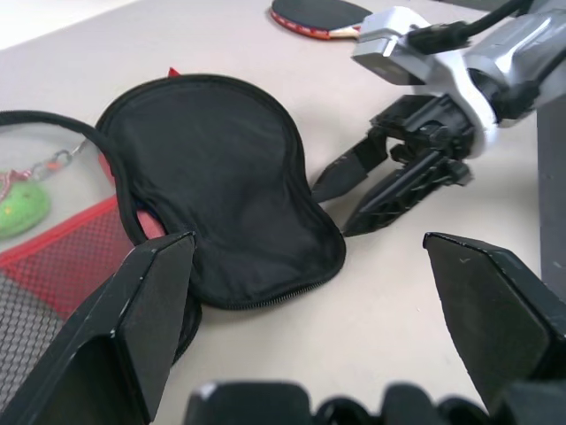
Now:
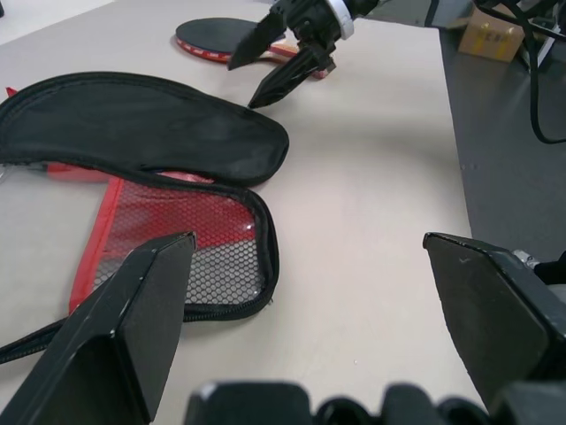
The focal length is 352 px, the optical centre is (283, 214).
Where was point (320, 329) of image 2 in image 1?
[381, 277]
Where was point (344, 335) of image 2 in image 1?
[402, 285]
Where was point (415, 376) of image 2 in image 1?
hidden
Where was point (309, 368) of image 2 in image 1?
[369, 305]
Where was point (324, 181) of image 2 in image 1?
hidden
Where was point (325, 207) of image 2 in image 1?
hidden
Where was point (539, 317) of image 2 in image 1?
on the gripper
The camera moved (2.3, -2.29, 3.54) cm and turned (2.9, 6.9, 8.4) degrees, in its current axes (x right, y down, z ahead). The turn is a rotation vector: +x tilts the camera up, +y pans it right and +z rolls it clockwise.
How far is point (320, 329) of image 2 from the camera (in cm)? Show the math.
In image 1: (381, 277)
Lens distortion: small
With the camera's turn undone = (381, 277) rotated by (-2.9, -6.9, -8.4) degrees = (347, 282)
Disparity in y = 282 − 329 = -47 px
Pixels from centre = 282 − 214 = 68 px
Depth = (focal length × move down − pixels from centre × move ahead) / disparity = (352 × (-2.29) − 68 × 3.54) / (-47) = (-806.08 − 240.72) / (-47) = -1046.8 / (-47) = 22.3 cm
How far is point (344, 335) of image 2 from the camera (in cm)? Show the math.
In image 1: (402, 285)
Lens distortion: small
With the camera's turn undone = (402, 285) rotated by (-2.9, -6.9, -8.4) degrees = (368, 286)
Disparity in y = 286 − 335 = -49 px
Pixels from centre = 286 − 214 = 72 px
Depth = (focal length × move down − pixels from centre × move ahead) / disparity = (352 × (-2.29) − 72 × 3.54) / (-49) = (-806.08 − 254.88) / (-49) = -1060.96 / (-49) = 21.7 cm
